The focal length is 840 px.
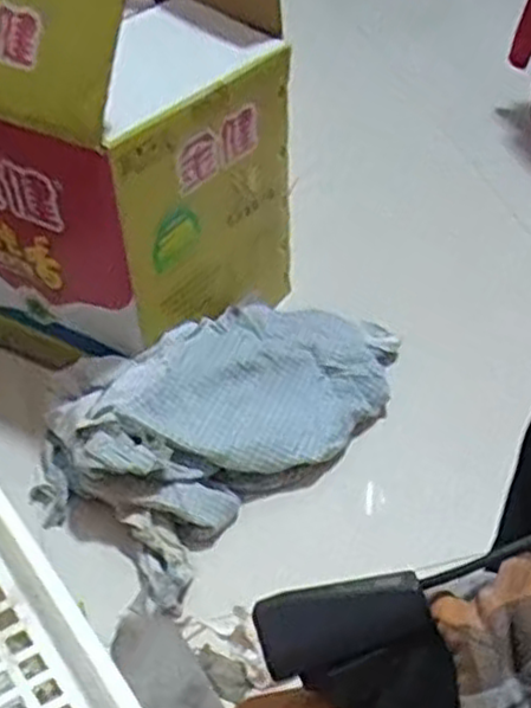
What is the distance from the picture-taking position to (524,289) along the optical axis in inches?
55.50

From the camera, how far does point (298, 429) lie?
95.8 centimetres

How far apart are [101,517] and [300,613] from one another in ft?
2.059

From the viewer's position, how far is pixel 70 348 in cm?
105.3

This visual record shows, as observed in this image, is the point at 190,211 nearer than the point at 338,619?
No

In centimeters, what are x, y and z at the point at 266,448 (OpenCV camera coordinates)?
(0.2, 10.5, 93.2)

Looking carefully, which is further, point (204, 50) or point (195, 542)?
point (204, 50)

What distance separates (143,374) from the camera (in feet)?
3.151

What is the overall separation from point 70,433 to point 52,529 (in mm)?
107

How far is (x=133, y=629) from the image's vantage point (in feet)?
1.548

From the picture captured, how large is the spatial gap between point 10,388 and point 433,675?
0.921 metres

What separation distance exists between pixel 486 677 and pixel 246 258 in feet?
2.743

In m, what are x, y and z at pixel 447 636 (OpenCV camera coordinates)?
(0.073, 0.112, 0.322)

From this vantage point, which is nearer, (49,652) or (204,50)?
(49,652)

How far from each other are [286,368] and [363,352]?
0.354ft

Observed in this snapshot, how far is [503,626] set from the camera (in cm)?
31.4

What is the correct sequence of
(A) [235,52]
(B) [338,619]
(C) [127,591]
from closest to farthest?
(B) [338,619] → (C) [127,591] → (A) [235,52]

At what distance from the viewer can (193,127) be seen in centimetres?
90.6

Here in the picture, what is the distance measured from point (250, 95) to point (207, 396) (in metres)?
0.327

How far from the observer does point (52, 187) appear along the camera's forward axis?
0.904 m

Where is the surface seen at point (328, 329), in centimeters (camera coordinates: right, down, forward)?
(7.9, -2.8, 106.4)

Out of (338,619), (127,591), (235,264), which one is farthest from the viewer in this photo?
(235,264)

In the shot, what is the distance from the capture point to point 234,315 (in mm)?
1054
